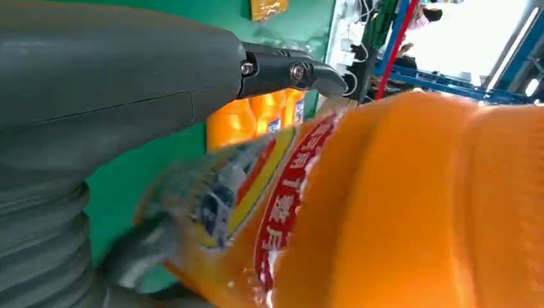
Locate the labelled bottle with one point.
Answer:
(417, 206)

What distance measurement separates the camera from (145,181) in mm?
349

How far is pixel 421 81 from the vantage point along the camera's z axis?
6.912 ft

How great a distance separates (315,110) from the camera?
3.068 ft

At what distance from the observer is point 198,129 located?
0.413 metres
